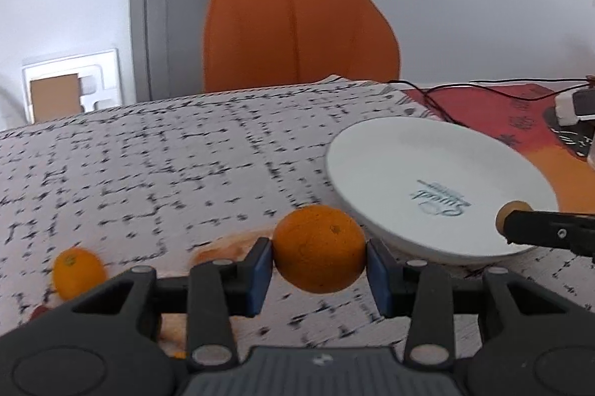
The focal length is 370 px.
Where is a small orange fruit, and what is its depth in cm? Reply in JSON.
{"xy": [318, 243], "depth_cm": 13.1}
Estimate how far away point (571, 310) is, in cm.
6.5
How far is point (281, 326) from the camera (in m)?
0.197
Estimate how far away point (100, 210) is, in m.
0.254
